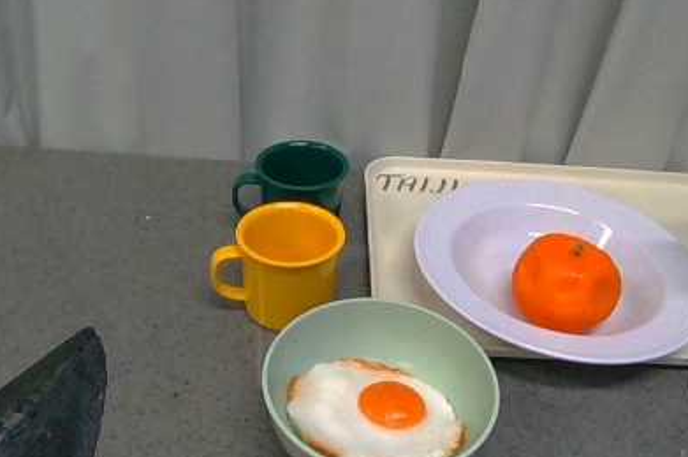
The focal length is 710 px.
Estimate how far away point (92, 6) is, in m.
0.641
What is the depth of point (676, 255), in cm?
57.3
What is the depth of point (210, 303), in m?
0.538
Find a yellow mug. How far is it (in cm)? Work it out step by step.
Position in the image: (287, 246)
Edge pixels: (246, 310), (325, 209)
Size in the image = sqrt((325 - 246)^2 + (310 - 209)^2) = 128 px
Actual size ≈ 9.4 cm
Depth = focal length * actual size / size in the image = 710 * 9.4 / 128 = 52.1 cm
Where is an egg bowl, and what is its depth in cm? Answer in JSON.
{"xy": [396, 334], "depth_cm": 46.1}
